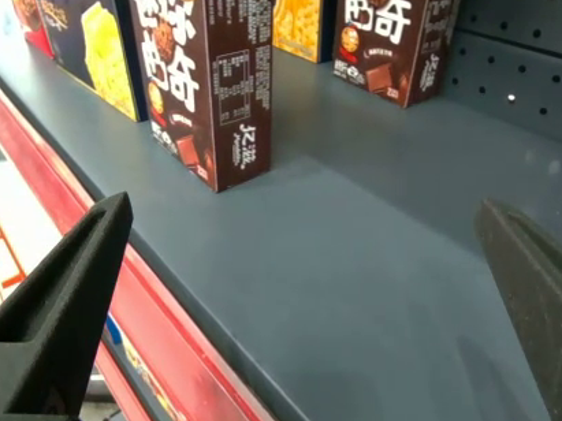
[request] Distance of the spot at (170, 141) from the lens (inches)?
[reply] ~12.9 inches
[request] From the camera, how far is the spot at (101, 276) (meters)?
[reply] ~0.100 meters
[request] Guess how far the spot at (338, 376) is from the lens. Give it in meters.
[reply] ~0.203 meters
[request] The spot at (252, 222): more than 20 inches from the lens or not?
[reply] nope
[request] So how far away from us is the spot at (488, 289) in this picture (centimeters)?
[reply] ~24.3 centimeters
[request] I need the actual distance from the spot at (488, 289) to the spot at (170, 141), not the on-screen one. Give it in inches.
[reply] ~9.1 inches
